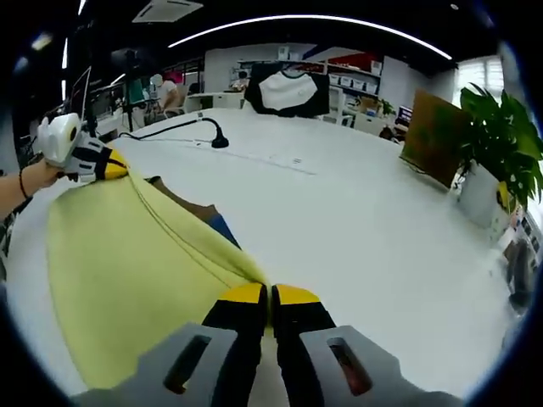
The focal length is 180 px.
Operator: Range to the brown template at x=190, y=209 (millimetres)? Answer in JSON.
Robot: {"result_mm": 184}
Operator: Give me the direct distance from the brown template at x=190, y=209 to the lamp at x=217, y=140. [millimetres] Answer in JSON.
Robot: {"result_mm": 216}
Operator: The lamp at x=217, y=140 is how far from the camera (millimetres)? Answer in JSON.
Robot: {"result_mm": 348}
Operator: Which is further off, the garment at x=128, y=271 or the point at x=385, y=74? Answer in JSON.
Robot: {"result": "point at x=385, y=74"}
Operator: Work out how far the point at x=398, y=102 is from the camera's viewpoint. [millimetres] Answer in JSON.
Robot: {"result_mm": 3062}
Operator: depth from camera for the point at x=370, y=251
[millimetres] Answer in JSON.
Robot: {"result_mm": 159}
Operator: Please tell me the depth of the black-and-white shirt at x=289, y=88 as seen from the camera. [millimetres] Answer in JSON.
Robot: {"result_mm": 810}
